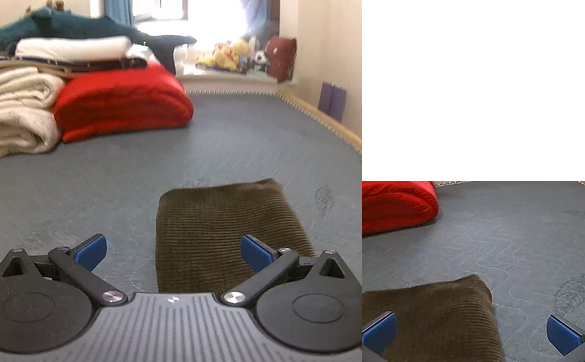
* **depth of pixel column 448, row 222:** 94.2 cm
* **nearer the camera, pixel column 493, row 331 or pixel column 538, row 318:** pixel column 493, row 331
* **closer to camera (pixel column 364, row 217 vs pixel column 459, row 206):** pixel column 364, row 217
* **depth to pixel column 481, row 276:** 63.0 cm
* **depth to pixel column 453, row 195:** 123.3 cm
